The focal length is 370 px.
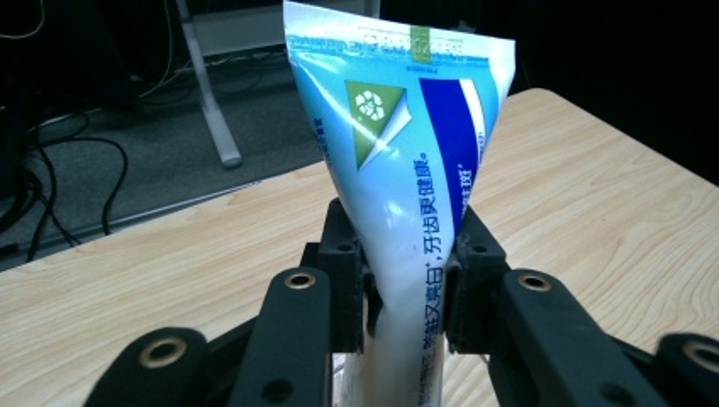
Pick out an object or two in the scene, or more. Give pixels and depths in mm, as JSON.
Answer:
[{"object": "tube", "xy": [407, 153], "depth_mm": 80}]

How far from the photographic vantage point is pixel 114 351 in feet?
0.859

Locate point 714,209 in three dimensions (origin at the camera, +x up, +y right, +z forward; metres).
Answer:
(-0.006, 0.366, 0.378)

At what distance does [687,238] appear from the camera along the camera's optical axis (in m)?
0.351

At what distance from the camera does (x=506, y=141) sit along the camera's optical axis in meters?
0.443

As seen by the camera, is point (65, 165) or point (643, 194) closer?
point (643, 194)

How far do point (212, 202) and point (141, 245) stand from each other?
72 mm

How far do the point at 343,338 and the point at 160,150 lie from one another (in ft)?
5.043

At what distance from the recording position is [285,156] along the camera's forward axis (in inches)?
55.08

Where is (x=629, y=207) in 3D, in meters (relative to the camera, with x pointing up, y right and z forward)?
(-0.004, 0.278, 0.376)

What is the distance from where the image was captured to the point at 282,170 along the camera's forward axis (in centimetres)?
135.0

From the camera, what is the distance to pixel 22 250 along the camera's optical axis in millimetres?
1083

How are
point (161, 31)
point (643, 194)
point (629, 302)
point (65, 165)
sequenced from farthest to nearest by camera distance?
point (161, 31) > point (65, 165) > point (643, 194) > point (629, 302)

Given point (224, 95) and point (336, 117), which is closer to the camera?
point (336, 117)

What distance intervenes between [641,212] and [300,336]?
1.416 ft

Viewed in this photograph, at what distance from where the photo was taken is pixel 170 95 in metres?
1.644

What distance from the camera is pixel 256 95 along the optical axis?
5.501 feet

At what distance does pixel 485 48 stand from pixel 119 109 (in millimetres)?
1574
